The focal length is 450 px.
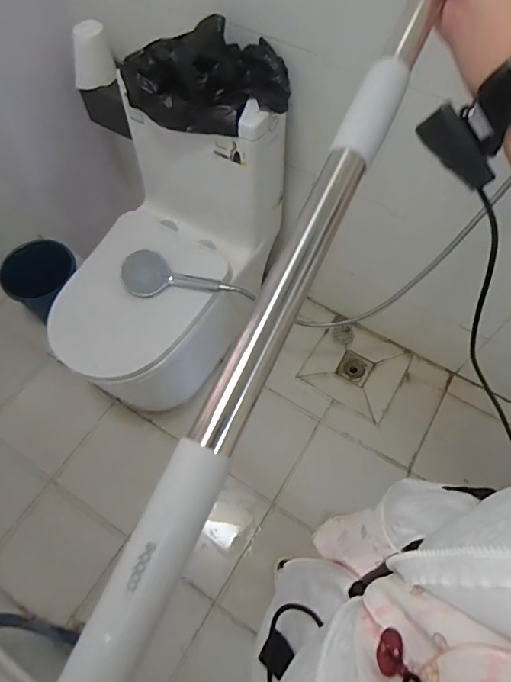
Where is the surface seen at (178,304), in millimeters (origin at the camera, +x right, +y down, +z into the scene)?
(-205, -97, 1192)

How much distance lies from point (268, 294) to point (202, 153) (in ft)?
3.52

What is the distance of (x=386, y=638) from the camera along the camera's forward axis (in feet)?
0.76

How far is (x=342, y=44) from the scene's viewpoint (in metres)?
0.84

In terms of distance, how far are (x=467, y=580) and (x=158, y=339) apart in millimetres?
1030

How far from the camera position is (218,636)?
3.789 ft

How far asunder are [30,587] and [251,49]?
1407 millimetres

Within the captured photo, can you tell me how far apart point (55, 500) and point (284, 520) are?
667mm

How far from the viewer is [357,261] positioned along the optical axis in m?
1.27

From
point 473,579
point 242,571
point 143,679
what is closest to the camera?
point 473,579

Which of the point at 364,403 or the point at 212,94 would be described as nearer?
the point at 212,94

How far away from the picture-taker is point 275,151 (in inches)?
40.63

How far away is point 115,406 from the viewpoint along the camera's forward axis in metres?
1.45

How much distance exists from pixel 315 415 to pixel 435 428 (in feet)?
1.19

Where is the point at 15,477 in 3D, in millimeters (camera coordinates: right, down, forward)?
(-703, 401, 1305)

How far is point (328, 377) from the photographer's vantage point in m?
1.48

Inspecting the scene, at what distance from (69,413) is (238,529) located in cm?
65.0

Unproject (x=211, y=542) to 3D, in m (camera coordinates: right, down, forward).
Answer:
(-0.122, 0.557, 1.236)

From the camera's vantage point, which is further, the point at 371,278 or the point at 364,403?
the point at 364,403

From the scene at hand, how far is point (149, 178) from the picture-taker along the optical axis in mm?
1228

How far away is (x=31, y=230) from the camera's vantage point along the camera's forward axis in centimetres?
164.1

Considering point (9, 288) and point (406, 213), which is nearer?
point (406, 213)

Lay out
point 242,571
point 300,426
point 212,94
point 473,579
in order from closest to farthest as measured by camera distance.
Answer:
point 473,579
point 212,94
point 242,571
point 300,426
